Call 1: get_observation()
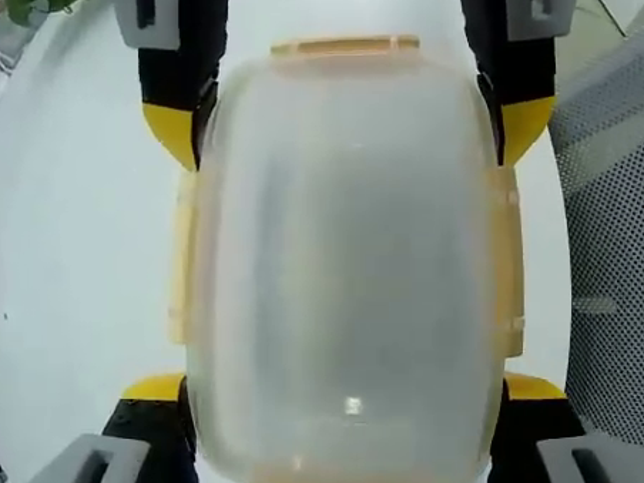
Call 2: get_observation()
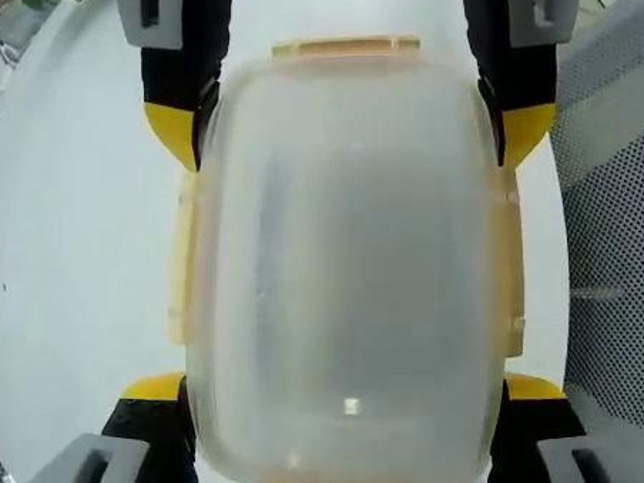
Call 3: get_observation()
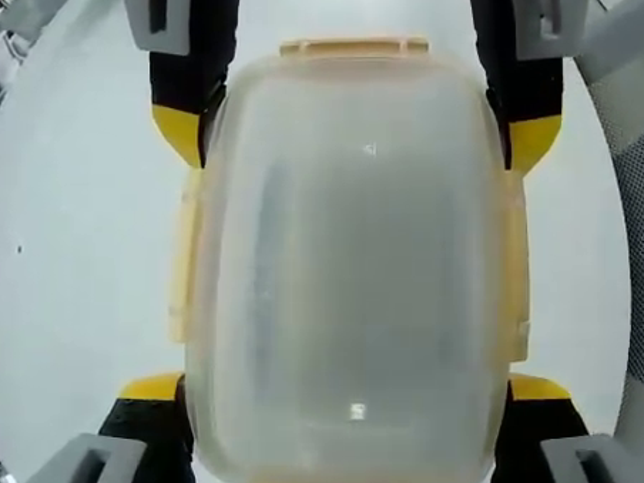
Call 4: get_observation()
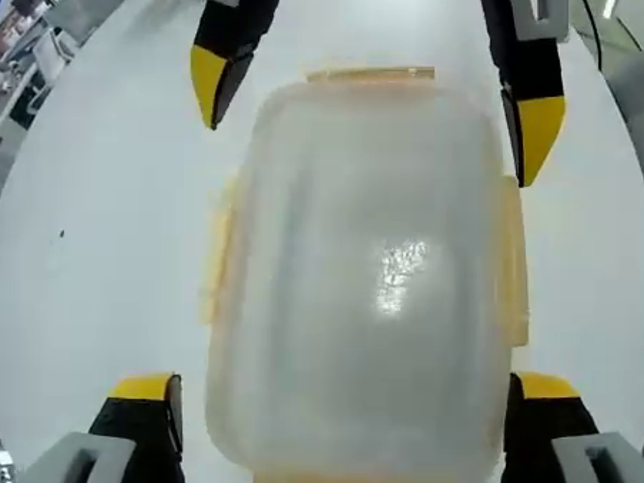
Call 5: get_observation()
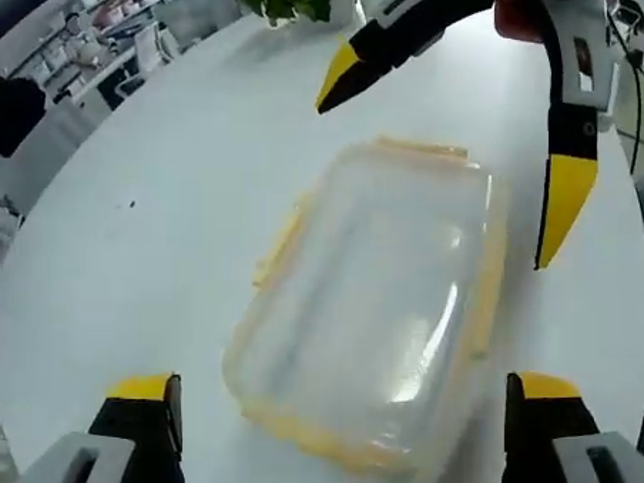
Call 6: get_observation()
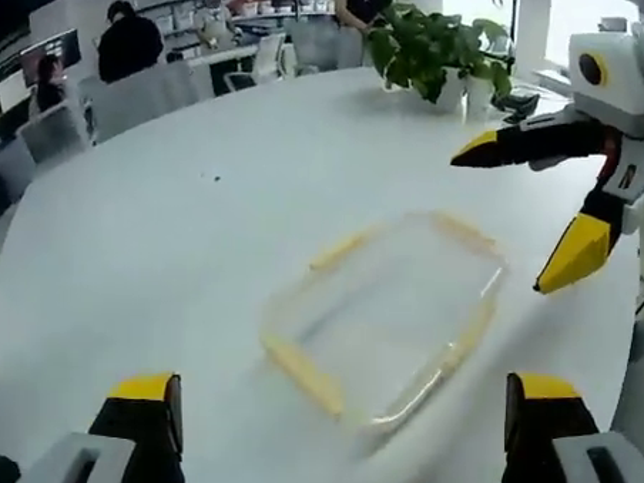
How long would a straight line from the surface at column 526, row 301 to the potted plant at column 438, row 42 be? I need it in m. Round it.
0.62 meters
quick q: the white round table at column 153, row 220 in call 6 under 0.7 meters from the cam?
yes
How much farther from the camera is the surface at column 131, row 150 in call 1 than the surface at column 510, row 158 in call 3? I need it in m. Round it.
0.11 meters
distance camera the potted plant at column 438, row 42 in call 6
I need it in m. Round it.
0.55 meters
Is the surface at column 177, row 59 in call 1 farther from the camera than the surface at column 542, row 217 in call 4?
no
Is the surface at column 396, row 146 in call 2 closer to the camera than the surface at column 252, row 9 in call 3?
yes
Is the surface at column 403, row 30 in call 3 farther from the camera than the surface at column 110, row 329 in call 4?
no
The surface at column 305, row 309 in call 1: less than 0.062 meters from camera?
no
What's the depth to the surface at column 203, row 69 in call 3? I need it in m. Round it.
0.08 meters
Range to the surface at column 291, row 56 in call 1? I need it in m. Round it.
0.14 meters
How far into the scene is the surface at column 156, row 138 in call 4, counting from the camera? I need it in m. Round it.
0.26 meters
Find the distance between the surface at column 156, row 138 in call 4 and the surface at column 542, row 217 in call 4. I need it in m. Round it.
0.34 meters
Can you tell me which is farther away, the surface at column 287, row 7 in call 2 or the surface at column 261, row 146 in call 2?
the surface at column 287, row 7 in call 2
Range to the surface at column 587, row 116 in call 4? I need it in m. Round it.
0.16 meters
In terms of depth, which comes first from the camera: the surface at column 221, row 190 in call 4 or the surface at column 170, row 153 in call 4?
the surface at column 221, row 190 in call 4
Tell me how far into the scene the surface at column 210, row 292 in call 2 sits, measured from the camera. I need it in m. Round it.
0.13 meters
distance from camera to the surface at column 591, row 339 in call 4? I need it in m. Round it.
0.12 meters
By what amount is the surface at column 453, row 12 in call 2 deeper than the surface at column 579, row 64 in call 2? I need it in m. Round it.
0.05 meters
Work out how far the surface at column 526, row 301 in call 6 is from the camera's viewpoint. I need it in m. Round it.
0.25 meters
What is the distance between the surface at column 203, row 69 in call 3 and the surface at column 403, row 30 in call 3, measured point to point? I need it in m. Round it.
0.18 meters
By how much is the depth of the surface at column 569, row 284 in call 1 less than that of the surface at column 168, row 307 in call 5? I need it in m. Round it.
0.12 meters
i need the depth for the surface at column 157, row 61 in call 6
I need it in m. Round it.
1.83 meters
